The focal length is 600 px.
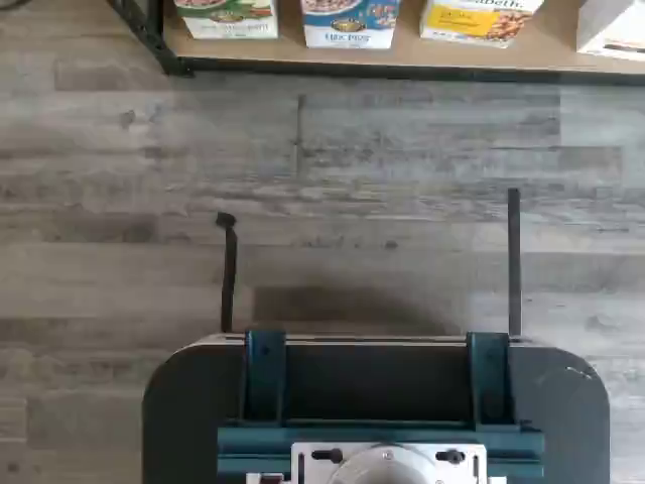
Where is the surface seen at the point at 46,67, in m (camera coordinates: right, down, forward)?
(-0.467, -0.305, 1.005)

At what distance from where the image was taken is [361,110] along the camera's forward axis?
98.7 centimetres

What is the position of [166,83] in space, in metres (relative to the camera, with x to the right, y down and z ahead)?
(-0.268, -0.277, 0.997)

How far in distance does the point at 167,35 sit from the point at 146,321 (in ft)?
1.463

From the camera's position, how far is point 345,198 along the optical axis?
3.231 ft

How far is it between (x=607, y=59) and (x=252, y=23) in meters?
0.528

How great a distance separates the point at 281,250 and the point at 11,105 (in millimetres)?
505

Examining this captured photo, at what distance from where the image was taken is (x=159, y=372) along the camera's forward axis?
65.8 centimetres

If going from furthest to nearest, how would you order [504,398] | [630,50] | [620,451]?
[620,451] > [630,50] > [504,398]

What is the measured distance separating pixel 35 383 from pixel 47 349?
5.8cm

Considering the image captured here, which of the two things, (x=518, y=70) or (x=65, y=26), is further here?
(x=65, y=26)

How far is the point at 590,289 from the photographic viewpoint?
3.189 ft

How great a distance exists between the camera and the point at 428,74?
955mm

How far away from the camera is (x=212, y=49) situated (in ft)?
2.999

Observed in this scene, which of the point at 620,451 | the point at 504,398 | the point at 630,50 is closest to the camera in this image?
the point at 504,398

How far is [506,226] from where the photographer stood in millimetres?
977

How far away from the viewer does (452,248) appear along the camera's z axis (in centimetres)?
97.8

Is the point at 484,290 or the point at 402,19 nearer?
the point at 402,19

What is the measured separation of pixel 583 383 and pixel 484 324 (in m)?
0.326

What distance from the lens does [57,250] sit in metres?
0.998

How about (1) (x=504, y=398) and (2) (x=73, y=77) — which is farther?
(2) (x=73, y=77)

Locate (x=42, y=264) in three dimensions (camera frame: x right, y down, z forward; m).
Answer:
(-0.470, 0.019, 0.998)

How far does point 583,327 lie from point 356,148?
46.0 centimetres
